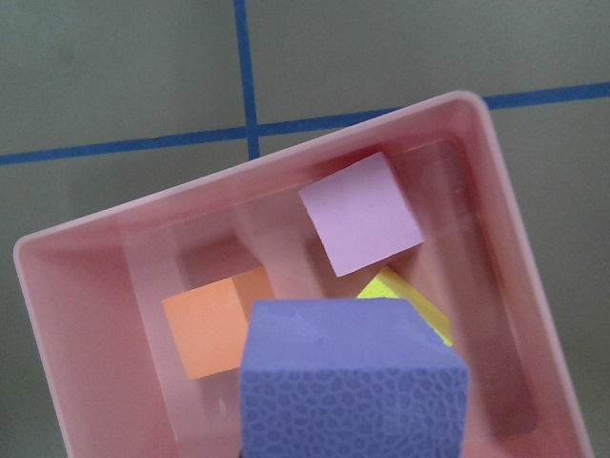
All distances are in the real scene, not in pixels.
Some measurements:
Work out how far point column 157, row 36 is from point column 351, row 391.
37.6cm.

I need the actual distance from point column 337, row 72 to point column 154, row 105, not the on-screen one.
16.5cm.

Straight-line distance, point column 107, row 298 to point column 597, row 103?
39.7cm.

